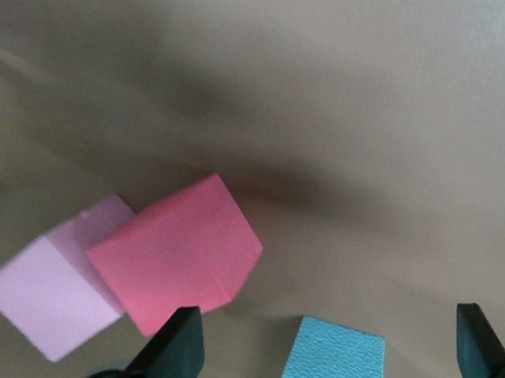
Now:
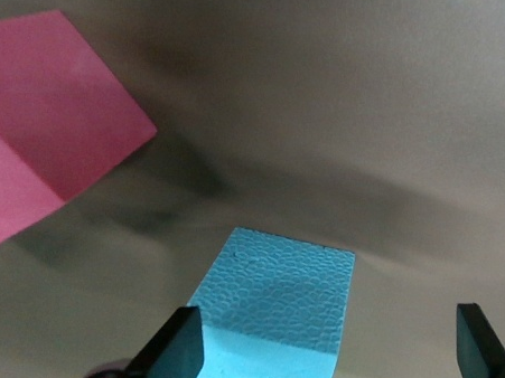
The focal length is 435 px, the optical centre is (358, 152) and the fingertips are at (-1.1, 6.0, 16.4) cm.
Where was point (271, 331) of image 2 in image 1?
out of view
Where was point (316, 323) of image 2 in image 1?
out of view
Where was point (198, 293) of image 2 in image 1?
[288, 363]
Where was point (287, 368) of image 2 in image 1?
out of view
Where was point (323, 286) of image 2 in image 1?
[366, 361]
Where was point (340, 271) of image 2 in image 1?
[376, 351]
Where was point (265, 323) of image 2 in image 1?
out of view
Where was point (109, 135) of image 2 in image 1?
[243, 254]
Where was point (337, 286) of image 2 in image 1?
[376, 361]
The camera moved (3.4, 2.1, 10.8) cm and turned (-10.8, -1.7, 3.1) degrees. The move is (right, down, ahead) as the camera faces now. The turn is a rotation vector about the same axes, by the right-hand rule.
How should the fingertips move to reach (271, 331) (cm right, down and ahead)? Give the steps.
Match in image 1: out of view, so can't triangulate
Depth by eye ≈ 15.6 cm
Right of the camera = (x − centre x) × depth / focal length = (271 − 358) × 15.6 / 435 = -3.1 cm
Down from the camera = (y − centre y) × depth / focal length = (331 − 152) × 15.6 / 435 = 6.4 cm
From the fingertips = (right, down, depth) − fingertips = (-3.1, 6.4, 15.6) − (-1.1, 6.0, 16.4) = (-2.0, 0.4, -0.8) cm
If I closed now, would that point be between the fingertips? maybe
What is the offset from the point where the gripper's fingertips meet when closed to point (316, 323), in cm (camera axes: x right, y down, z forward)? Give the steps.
Match in image 1: out of view, so can't triangulate
Depth by eye ≈ 16.3 cm
Right of the camera = (x − centre x) × depth / focal length = (316 − 358) × 16.3 / 435 = -1.6 cm
Down from the camera = (y − centre y) × depth / focal length = (323 − 152) × 16.3 / 435 = 6.4 cm
From the fingertips = (right, down, depth) − fingertips = (-1.6, 6.4, 16.3) − (-1.1, 6.0, 16.4) = (-0.5, 0.4, -0.1) cm
If I closed now, would that point be between the fingertips? yes
